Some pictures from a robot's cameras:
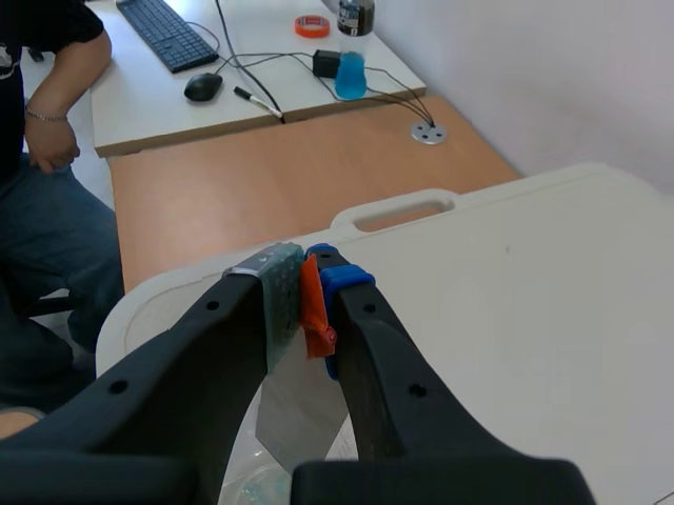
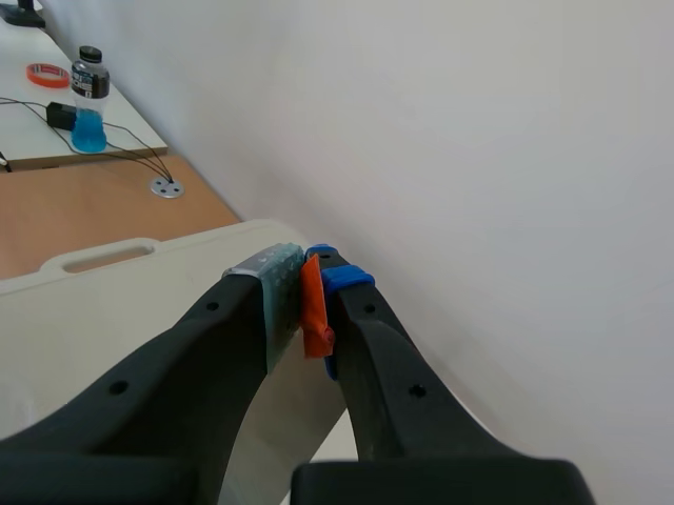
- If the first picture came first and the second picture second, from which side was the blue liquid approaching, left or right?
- Right.
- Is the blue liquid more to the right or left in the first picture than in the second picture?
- Right.
